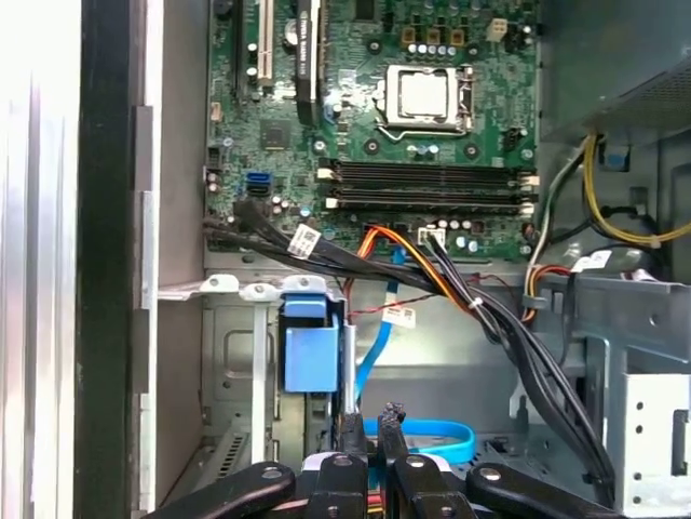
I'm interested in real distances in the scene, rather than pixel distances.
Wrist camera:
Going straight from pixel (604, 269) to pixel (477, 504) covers 191 mm.
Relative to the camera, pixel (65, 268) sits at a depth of 323 mm.
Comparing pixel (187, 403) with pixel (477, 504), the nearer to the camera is pixel (477, 504).
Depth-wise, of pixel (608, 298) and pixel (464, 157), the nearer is pixel (608, 298).
